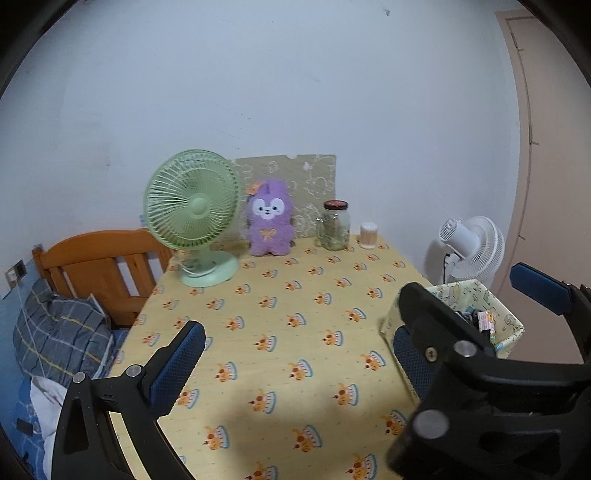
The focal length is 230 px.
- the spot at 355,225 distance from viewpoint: 0.783 meters
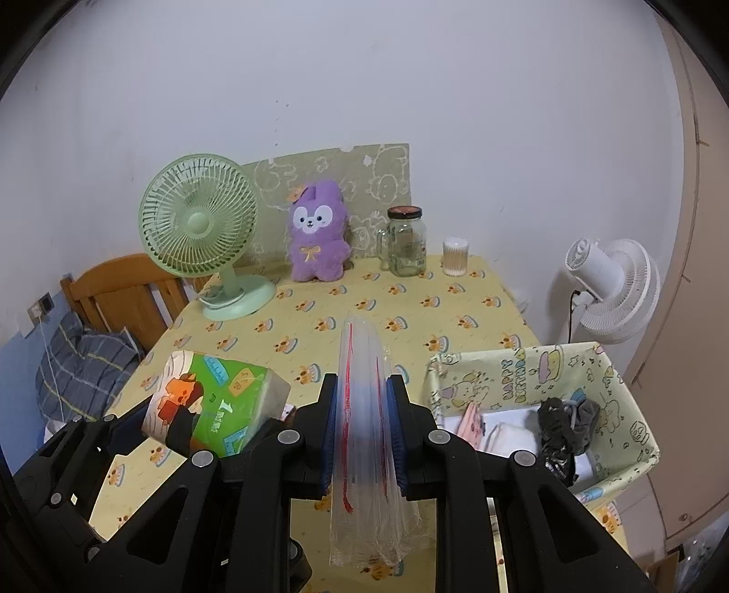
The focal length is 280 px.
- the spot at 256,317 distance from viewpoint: 0.518 meters
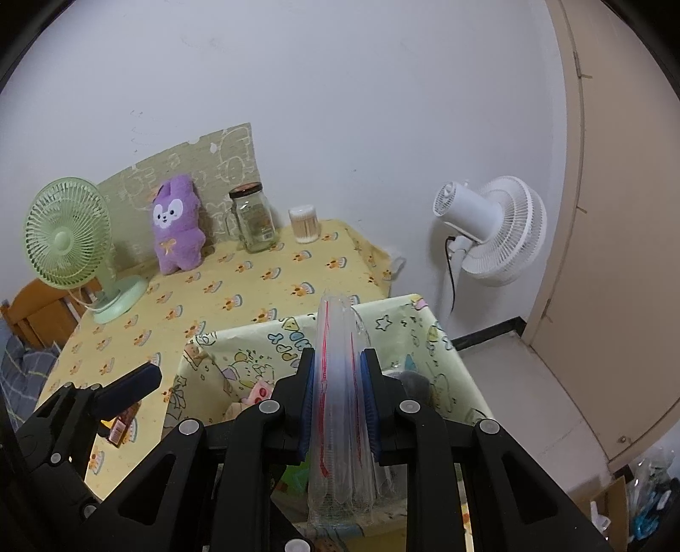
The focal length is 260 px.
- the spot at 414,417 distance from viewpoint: 0.072 meters
